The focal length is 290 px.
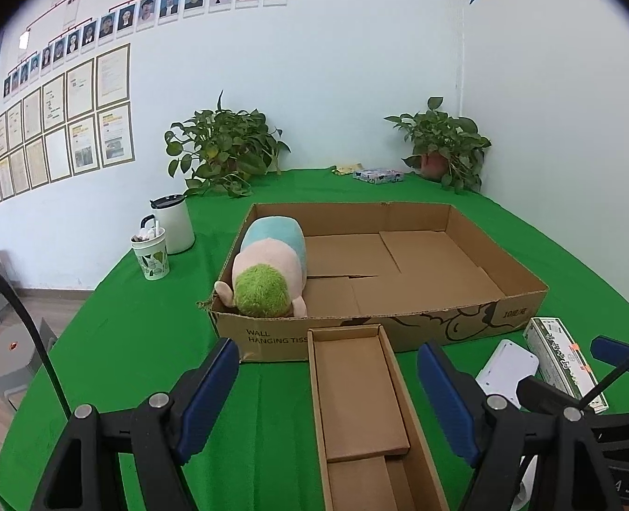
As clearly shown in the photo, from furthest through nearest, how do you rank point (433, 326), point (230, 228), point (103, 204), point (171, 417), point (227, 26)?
point (103, 204), point (227, 26), point (230, 228), point (433, 326), point (171, 417)

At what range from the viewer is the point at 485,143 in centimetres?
95.7

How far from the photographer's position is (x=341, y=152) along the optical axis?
126.6 cm

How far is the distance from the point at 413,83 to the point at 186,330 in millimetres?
1339

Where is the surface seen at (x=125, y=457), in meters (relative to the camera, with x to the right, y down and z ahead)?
(-0.194, 0.199, 0.185)

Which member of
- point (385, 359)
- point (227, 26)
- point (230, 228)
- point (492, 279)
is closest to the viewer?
point (385, 359)

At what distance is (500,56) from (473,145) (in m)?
0.425

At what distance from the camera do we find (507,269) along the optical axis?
0.393 m

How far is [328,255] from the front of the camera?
53.5 centimetres

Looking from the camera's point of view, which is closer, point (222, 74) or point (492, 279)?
point (492, 279)

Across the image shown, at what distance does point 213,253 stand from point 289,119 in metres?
0.880

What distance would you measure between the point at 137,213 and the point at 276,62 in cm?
104.6

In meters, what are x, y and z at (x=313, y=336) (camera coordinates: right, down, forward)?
(-0.001, 0.081, 0.280)

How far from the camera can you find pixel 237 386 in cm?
27.9

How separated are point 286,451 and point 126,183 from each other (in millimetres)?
1546

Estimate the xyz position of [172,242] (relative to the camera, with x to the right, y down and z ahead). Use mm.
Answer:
(-299, -28, 547)

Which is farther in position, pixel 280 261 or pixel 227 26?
pixel 227 26

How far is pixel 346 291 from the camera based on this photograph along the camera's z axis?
16.98 inches

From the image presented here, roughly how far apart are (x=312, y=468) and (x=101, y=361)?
1.002ft

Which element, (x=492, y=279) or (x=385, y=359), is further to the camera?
(x=492, y=279)

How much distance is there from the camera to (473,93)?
0.996 m

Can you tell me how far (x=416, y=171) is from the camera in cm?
130.0

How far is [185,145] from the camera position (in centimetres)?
104.2
